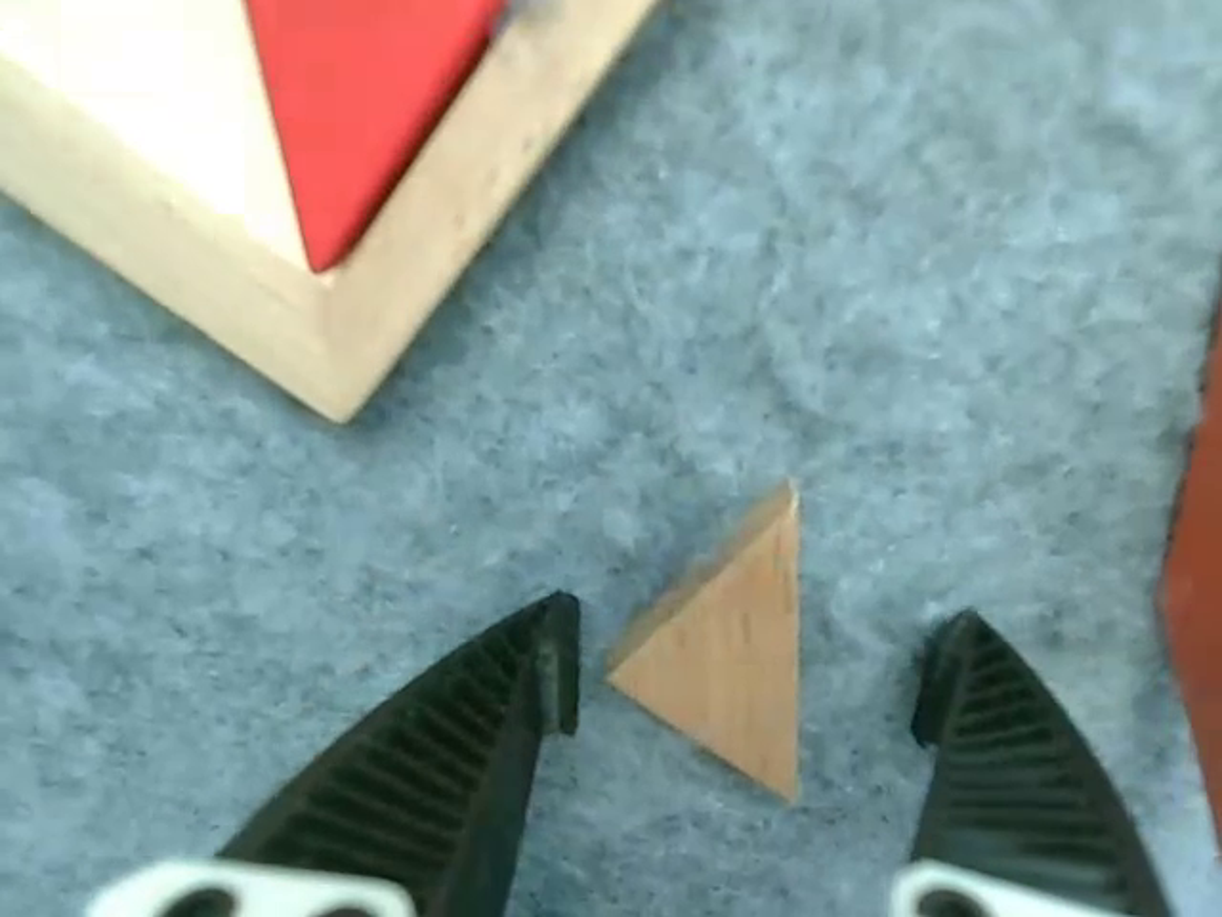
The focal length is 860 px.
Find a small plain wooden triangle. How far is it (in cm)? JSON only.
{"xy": [736, 658], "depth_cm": 11.3}
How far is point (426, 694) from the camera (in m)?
0.097
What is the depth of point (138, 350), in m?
0.103
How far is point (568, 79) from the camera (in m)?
0.082
